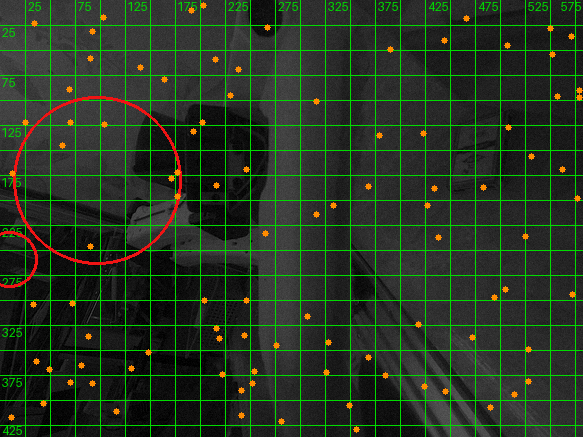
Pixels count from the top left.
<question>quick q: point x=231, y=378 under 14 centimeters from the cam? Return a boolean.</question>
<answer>true</answer>
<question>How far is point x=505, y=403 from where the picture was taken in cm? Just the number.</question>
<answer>25.1</answer>
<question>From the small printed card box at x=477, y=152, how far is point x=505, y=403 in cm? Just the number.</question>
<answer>25.3</answer>
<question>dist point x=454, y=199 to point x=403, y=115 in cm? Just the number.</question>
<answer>20.5</answer>
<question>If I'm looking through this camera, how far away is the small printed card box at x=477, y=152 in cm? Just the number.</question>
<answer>32.8</answer>
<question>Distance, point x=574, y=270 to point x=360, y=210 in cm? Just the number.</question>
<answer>30.4</answer>
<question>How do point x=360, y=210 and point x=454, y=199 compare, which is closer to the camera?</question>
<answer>point x=454, y=199</answer>
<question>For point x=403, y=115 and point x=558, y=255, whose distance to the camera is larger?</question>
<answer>point x=403, y=115</answer>
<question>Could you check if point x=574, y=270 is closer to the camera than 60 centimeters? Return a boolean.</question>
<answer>true</answer>
